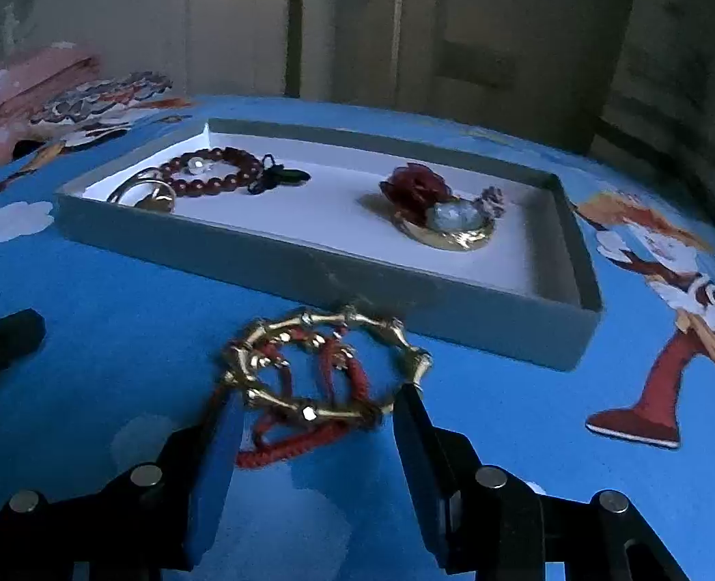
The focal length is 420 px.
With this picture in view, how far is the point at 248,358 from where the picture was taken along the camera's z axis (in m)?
0.147

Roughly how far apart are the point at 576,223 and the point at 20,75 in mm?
1370

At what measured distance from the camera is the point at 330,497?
11.7 cm

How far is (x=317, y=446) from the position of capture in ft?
0.426

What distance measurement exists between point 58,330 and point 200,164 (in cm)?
18.3

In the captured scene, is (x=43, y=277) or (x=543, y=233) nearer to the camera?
(x=43, y=277)

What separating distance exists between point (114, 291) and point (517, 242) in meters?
0.233

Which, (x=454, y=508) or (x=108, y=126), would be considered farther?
(x=108, y=126)

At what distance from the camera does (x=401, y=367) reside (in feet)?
0.535

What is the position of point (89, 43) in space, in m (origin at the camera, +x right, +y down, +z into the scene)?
(-0.888, -0.857, 1.038)

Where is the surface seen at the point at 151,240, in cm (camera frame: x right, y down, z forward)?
(-10.4, -2.6, 19.6)

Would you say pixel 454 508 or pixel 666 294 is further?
pixel 666 294

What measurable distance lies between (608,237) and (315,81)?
87.1 centimetres

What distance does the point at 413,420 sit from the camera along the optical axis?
0.336 feet

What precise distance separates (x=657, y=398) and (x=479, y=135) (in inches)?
15.57

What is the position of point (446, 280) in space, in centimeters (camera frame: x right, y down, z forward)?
(3.4, -0.4, 15.9)

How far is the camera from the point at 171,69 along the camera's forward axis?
1041 millimetres

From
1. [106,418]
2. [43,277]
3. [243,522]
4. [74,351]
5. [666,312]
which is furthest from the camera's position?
[666,312]

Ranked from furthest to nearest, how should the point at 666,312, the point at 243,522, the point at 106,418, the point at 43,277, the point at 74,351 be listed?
the point at 666,312, the point at 43,277, the point at 74,351, the point at 106,418, the point at 243,522

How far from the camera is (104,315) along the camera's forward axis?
0.171m

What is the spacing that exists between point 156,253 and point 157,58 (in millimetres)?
1181

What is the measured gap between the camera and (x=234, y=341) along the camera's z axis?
153mm

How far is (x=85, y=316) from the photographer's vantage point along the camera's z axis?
169 mm
